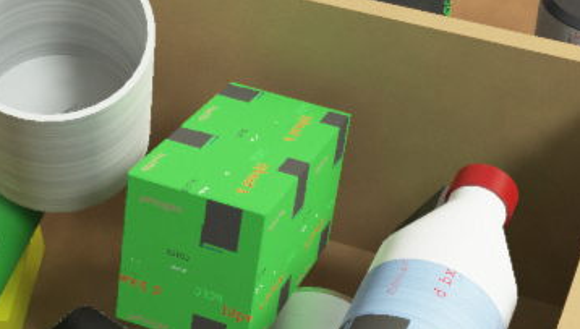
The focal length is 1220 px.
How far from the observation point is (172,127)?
2.316 ft

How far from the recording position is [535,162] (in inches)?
24.24

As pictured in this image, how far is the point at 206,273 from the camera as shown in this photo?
0.532 m

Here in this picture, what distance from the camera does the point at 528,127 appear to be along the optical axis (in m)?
0.603

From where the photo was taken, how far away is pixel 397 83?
0.618 metres

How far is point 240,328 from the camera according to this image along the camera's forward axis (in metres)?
0.538

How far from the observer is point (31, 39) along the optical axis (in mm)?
615

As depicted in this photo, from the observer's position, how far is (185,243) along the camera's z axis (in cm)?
53.0
